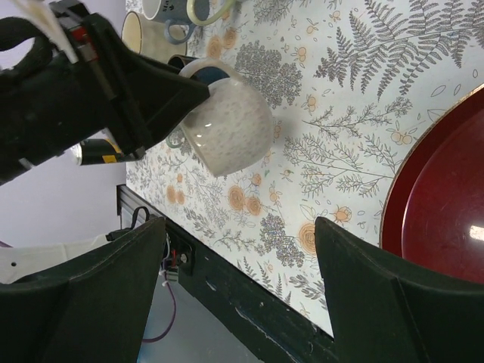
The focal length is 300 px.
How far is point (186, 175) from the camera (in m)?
0.572
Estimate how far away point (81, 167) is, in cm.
78.2
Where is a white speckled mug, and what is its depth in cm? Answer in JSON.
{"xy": [228, 130], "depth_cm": 28.0}
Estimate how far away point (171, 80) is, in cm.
23.9
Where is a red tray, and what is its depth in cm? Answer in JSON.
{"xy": [432, 223], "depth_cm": 25.7}
